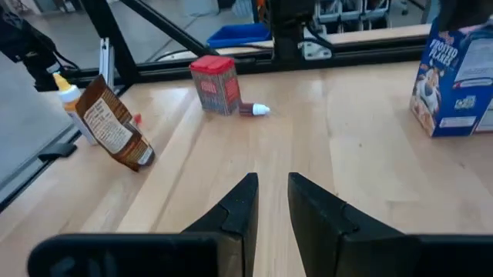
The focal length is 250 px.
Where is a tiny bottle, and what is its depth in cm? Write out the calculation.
Position in the image: (250, 108)
Opposite edges: (239, 109), (269, 109)
Apparent span = 269 - 239 = 30 px
Physical span: about 4.7 cm
Distance = focal length * physical span / apparent span = 250 * 4.7 / 30 = 39.2 cm
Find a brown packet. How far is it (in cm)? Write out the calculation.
Position in the image: (103, 112)
Opposite edges: (85, 89), (142, 165)
Apparent span = sqrt((142 - 85)^2 + (165 - 89)^2) = 95 px
Physical span: about 11.6 cm
Distance = focal length * physical span / apparent span = 250 * 11.6 / 95 = 30.5 cm
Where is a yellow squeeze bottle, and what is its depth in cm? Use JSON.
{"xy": [69, 92], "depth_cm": 35.8}
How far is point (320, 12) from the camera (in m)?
1.860
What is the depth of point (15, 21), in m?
0.544
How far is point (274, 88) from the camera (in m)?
0.456
